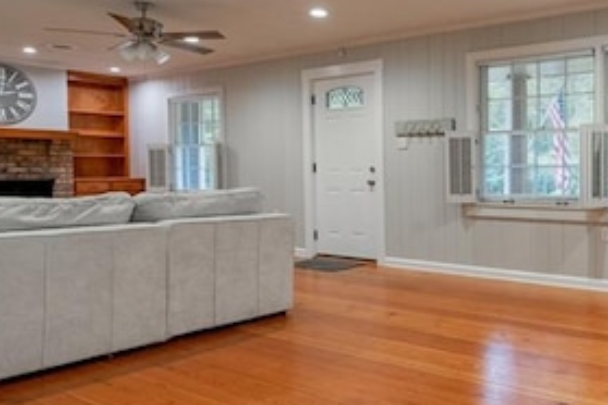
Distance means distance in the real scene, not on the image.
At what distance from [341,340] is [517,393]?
137 cm

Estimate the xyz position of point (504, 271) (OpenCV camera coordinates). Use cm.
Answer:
(181, 62, 595)

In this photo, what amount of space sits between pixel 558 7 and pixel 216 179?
16.2ft

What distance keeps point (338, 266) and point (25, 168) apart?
175 inches

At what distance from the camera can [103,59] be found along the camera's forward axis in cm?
904

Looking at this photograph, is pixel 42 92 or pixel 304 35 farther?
pixel 42 92

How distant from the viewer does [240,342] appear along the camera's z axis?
4167 mm

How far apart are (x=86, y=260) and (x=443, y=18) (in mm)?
3817

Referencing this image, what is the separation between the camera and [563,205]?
216 inches

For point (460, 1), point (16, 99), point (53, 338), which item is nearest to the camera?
point (53, 338)

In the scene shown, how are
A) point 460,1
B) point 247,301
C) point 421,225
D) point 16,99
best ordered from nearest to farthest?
point 247,301, point 460,1, point 421,225, point 16,99

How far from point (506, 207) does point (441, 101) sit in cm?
125

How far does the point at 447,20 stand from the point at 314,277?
266 centimetres

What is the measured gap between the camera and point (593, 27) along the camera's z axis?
527 centimetres

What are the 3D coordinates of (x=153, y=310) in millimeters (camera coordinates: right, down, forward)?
(-807, 619, 4117)

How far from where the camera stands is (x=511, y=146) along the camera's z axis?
5.97m

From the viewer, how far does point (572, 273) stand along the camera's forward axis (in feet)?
17.8

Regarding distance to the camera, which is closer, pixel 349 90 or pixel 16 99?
pixel 349 90

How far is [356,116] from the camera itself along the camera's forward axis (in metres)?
7.41

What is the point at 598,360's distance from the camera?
332cm

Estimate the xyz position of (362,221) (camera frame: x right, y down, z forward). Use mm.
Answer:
(658, 204, 7406)

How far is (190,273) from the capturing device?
168 inches

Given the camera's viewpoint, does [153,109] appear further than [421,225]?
Yes
